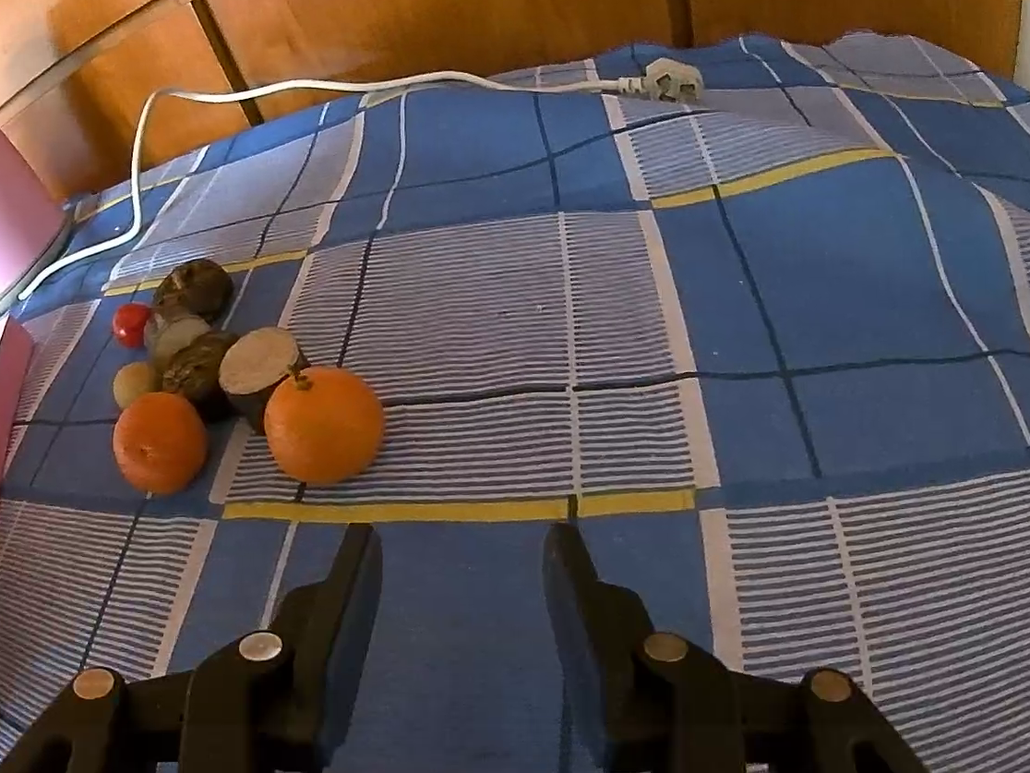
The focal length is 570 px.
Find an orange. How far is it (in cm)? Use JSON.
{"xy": [322, 419], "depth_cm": 17.4}
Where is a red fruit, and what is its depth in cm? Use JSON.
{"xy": [132, 315], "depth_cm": 27.0}
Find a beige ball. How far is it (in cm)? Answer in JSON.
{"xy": [137, 378], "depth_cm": 23.0}
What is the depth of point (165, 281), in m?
0.274
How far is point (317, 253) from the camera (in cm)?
28.9
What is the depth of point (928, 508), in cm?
12.7
